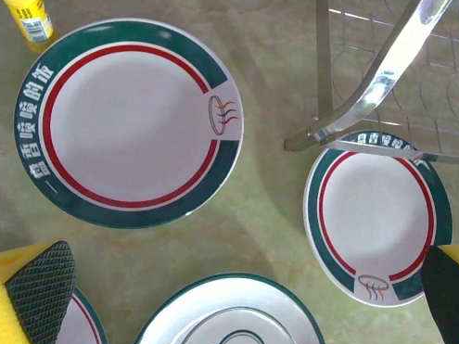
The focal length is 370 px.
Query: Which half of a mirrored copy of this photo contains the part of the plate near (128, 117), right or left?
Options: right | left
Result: right
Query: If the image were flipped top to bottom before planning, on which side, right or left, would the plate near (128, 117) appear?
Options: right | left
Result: left
